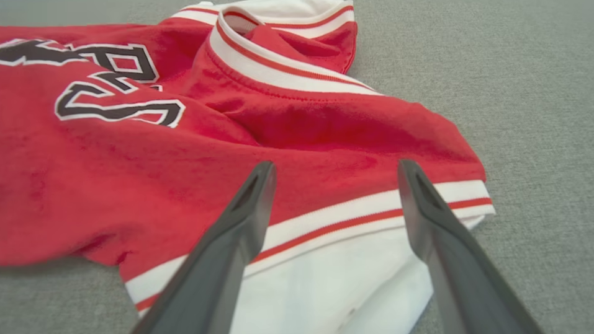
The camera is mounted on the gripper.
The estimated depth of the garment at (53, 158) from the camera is 17 centimeters.
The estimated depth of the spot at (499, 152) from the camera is 16 centimeters.
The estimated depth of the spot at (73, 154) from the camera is 17 centimeters.
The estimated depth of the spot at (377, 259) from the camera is 13 centimeters.
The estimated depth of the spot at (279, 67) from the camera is 18 centimeters.
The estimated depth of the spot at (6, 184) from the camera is 16 centimeters.
